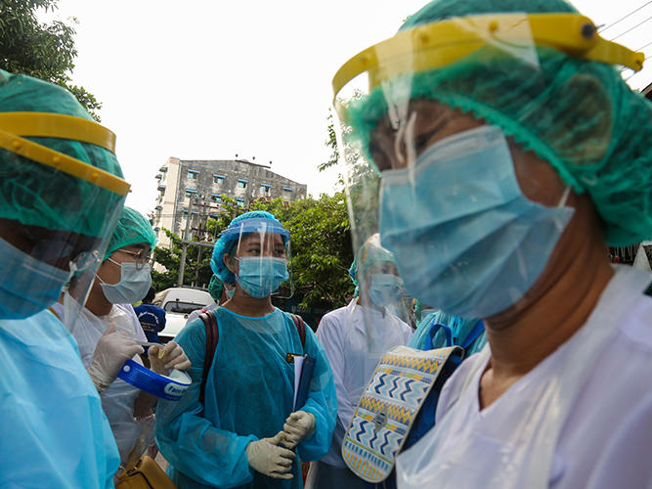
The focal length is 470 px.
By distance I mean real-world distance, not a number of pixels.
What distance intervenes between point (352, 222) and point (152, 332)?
10.7 ft

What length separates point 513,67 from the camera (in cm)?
94

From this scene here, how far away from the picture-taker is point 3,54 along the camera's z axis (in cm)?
767

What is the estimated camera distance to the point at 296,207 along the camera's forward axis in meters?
24.0

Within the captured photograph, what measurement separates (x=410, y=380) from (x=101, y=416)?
108 cm

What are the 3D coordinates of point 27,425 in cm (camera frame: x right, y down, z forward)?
(-78, 47, 122)

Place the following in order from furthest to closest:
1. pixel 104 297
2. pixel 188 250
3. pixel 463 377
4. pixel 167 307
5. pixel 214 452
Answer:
pixel 188 250 → pixel 167 307 → pixel 104 297 → pixel 214 452 → pixel 463 377

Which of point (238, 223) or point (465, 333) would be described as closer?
point (465, 333)

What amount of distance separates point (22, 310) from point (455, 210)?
3.92 ft

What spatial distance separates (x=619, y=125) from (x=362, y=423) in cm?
120

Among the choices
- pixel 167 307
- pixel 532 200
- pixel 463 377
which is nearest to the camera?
pixel 532 200

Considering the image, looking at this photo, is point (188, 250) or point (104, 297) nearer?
point (104, 297)

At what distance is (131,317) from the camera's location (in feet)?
12.2

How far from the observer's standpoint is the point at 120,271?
340 cm

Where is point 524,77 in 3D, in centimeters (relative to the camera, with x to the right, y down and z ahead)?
(39, -33, 95)

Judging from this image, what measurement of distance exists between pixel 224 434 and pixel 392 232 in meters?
1.90

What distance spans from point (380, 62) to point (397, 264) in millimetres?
472

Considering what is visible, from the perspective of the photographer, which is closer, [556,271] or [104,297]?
[556,271]

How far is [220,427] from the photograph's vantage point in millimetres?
2662

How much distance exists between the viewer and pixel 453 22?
3.20 ft

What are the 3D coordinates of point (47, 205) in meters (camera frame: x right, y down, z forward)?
(-0.78, -0.11, 1.32)

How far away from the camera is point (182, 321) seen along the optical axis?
10161 millimetres

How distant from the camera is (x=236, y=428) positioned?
8.77 ft
